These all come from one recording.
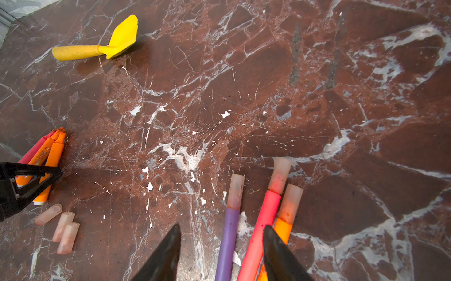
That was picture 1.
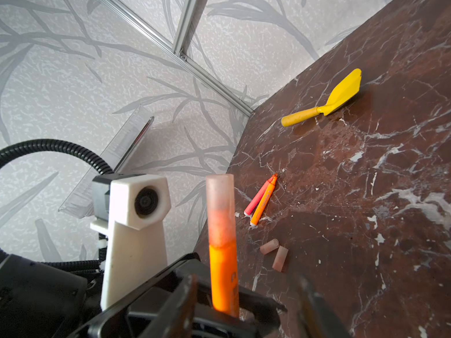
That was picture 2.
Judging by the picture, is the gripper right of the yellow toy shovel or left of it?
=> Left
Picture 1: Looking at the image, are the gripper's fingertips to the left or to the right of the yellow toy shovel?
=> Right
